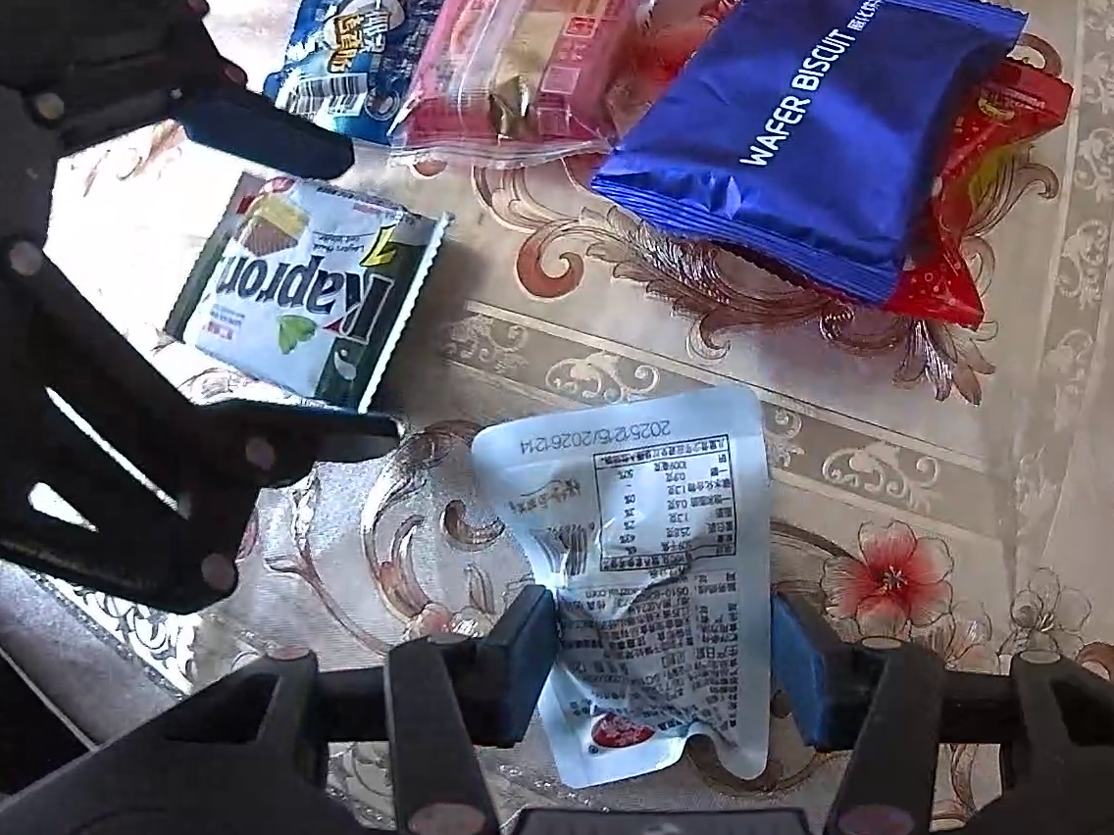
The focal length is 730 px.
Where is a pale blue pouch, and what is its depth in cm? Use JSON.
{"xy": [654, 569], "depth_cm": 13.9}
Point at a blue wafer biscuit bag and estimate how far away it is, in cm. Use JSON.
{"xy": [810, 128], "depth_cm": 14.6}
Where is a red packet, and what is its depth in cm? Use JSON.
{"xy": [996, 147], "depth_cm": 15.5}
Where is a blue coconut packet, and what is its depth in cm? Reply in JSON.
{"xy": [351, 41], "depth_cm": 19.6}
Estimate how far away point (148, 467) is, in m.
0.106
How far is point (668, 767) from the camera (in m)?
0.149
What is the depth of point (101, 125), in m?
0.111
